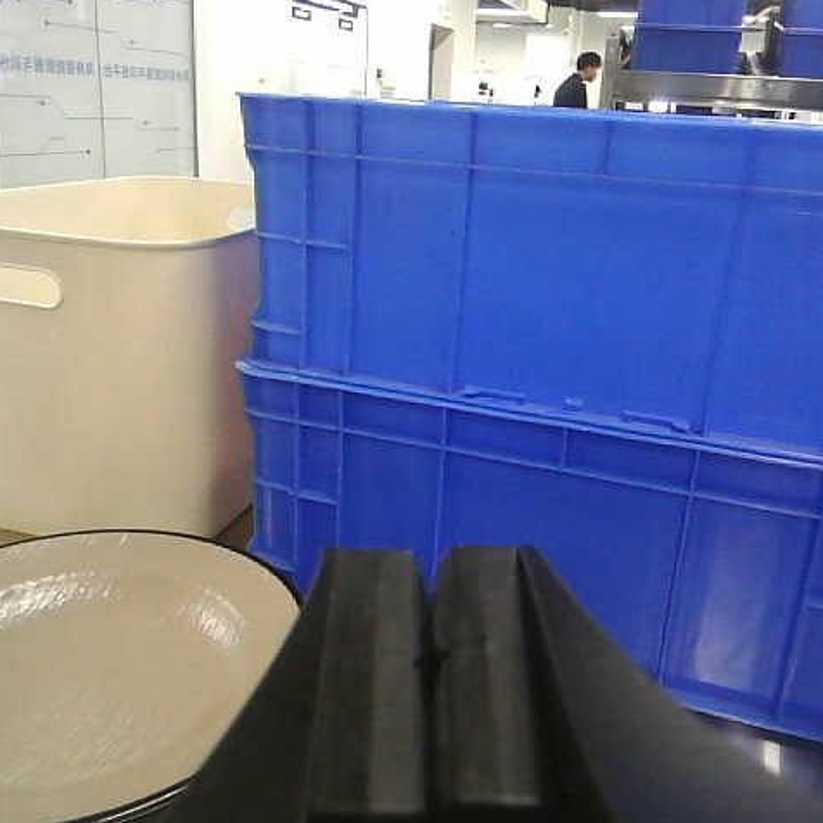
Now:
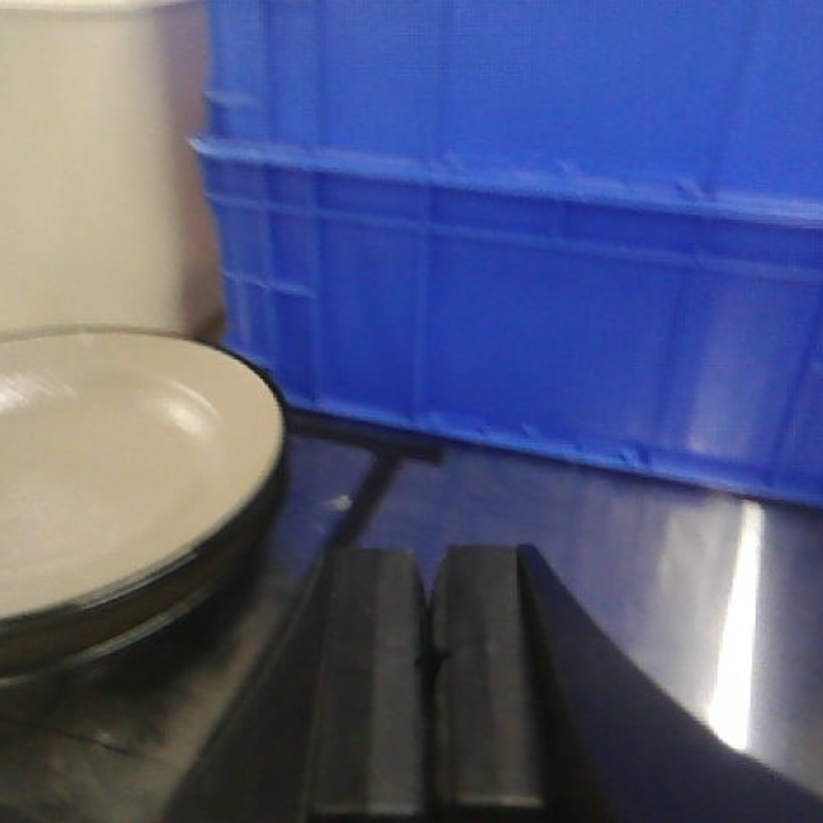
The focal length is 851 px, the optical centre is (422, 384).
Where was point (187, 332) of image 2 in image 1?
[214, 530]
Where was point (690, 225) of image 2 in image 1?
[686, 459]
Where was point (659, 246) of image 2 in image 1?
[658, 476]
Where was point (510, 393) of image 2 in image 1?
hidden
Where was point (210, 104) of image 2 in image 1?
[254, 330]
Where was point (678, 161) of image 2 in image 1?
[673, 403]
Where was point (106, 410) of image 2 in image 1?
[136, 611]
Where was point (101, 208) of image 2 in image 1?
[148, 416]
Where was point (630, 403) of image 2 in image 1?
[635, 623]
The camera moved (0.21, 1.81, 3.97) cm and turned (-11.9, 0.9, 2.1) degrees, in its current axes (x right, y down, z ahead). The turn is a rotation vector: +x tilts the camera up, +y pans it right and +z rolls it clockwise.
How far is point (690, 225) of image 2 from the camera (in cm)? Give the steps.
In image 1: (686, 459)
Lens distortion: small
With the camera's turn undone = (686, 459) rotated by (11.9, -0.9, -2.1) degrees = (672, 272)
Parallax in y = 272 - 225 = 47 px
Pixels from centre = 272 - 384 = -112 px
Depth = (focal length * move down - pixels from centre * move ahead) / parallax = (851 * 1.81 - (-112) * 3.97) / 47 = (1540.31 - (-444.64)) / 47 = 1984.95 / 47 = 42.2 cm
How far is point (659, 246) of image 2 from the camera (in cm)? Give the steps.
In image 1: (658, 476)
Lens distortion: small
With the camera's turn undone = (658, 476) rotated by (11.9, -0.9, -2.1) degrees = (644, 290)
Parallax in y = 290 - 246 = 44 px
Pixels from centre = 290 - 384 = -94 px
Depth = (focal length * move down - pixels from centre * move ahead) / parallax = (851 * 1.81 - (-94) * 3.97) / 44 = (1540.31 - (-373.18)) / 44 = 1913.49 / 44 = 43.5 cm
